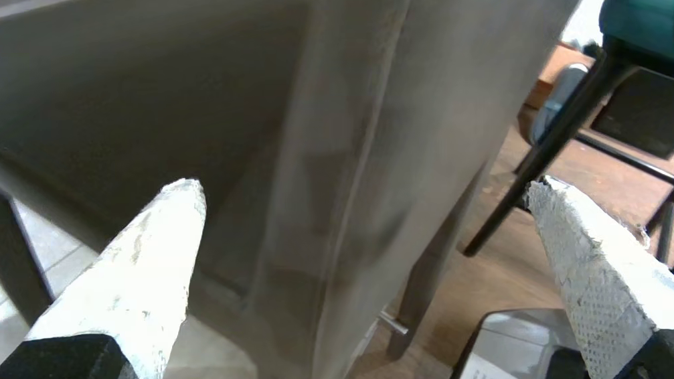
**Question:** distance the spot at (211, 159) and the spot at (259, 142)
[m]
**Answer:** 0.039 metres

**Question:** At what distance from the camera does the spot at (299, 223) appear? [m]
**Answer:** 0.163 metres

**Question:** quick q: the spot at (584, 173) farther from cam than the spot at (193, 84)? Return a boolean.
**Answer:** true

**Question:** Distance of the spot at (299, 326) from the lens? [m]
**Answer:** 0.198 metres

